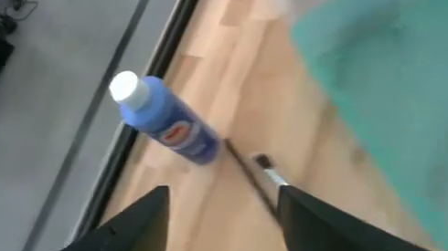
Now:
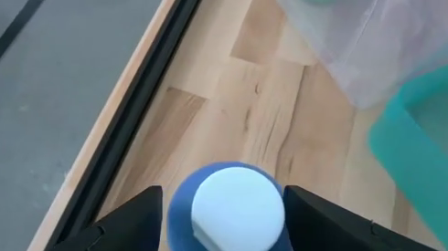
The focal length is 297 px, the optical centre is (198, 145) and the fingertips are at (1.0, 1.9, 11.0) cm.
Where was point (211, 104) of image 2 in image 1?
[204, 61]
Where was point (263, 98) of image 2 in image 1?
[238, 50]
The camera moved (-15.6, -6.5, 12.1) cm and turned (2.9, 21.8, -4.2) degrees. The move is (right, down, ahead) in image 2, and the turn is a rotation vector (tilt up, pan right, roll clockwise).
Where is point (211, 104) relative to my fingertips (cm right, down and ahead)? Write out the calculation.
Same point in image 1: (204, 61)
Lens distortion: small
Corrected for the turn = (204, 61) rotated by (-2.9, -21.8, 4.2) degrees = (93, 69)
Disparity in x = 93 - 211 = -118 px
Pixels from centre = 93 - 198 = -105 px
Depth = (focal length * move right - pixels from centre * move ahead) / disparity = (297 * (-15.6) - (-105) * 12.1) / (-118) = (-4633.2 - (-1270.5)) / (-118) = -3362.7 / (-118) = 28.5 cm
Right of the camera = (x - centre x) * depth / focal length = (211 - 198) * 28.5 / 297 = 1.2 cm
Down from the camera = (y - centre y) * depth / focal length = (104 - 145) * 28.5 / 297 = -3.9 cm
From the fingertips = (right, down, depth) - fingertips = (1.2, -3.9, 28.5) - (1.0, 1.9, 11.0) = (0.2, -5.8, 17.5) cm
Would closing now pinch that exact spot? no
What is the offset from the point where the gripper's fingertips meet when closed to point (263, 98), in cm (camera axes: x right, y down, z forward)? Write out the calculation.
Same point in image 1: (238, 50)
Lens distortion: small
Corrected for the turn = (238, 50) rotated by (-2.9, -21.8, 4.2) degrees = (130, 64)
Disparity in x = 130 - 263 = -133 px
Pixels from centre = 130 - 198 = -68 px
Depth = (focal length * move right - pixels from centre * move ahead) / disparity = (297 * (-15.6) - (-68) * 12.1) / (-133) = (-4633.2 - (-822.8)) / (-133) = -3810.4 / (-133) = 28.6 cm
Right of the camera = (x - centre x) * depth / focal length = (263 - 198) * 28.6 / 297 = 6.3 cm
Down from the camera = (y - centre y) * depth / focal length = (98 - 145) * 28.6 / 297 = -4.5 cm
From the fingertips = (right, down, depth) - fingertips = (6.3, -4.5, 28.6) - (1.0, 1.9, 11.0) = (5.3, -6.4, 17.6) cm
Would closing now pinch that exact spot? no
